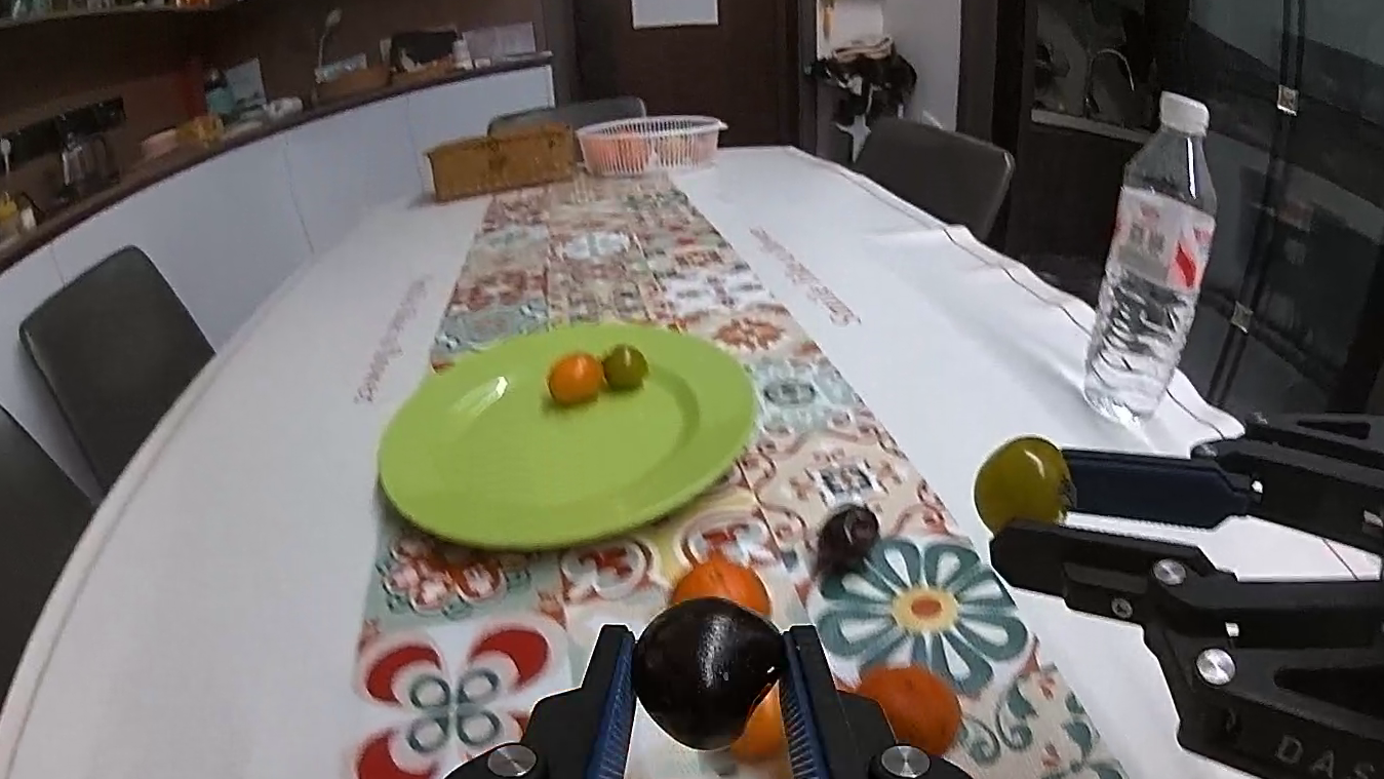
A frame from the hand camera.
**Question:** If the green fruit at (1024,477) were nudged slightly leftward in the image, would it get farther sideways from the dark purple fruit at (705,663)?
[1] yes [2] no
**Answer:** [2]

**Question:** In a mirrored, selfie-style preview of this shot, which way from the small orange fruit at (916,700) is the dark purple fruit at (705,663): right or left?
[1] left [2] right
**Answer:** [2]

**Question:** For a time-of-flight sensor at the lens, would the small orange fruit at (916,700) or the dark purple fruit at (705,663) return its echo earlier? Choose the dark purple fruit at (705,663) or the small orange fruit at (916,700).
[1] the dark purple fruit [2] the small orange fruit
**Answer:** [1]

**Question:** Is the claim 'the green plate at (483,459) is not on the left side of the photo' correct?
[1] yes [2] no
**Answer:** [2]

